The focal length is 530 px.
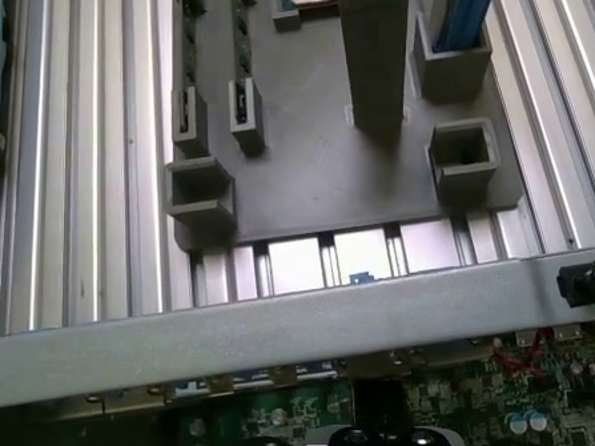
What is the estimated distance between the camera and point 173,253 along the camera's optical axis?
1.068 feet

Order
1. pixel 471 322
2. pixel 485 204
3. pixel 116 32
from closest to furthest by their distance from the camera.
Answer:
pixel 471 322
pixel 485 204
pixel 116 32

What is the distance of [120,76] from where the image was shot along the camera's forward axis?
1.212 feet

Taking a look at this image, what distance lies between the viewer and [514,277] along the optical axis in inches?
4.84

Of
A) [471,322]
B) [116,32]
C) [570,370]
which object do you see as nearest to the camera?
[471,322]

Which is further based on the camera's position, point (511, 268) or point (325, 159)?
point (325, 159)

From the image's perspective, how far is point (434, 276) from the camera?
0.413 feet

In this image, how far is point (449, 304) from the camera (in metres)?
0.124

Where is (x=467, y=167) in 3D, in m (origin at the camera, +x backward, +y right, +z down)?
(-0.267, 0.089, -0.029)

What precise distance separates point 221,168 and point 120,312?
0.346 ft

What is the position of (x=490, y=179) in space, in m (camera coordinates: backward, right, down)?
(-0.276, 0.105, -0.024)

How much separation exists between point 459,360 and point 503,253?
0.502ft

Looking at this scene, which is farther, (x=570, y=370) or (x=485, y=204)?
(x=485, y=204)

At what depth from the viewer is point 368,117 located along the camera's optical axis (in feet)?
1.023

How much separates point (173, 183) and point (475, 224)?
0.569 feet

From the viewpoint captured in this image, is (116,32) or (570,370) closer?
(570,370)

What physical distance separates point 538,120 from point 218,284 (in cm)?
21.9

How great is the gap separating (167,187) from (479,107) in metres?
0.194

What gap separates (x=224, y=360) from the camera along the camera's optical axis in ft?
0.424

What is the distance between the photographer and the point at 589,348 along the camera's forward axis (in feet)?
0.819

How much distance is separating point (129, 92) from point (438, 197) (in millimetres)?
221

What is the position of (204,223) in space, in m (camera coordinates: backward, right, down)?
(-0.302, -0.052, 0.000)

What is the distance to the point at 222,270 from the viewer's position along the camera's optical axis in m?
0.315
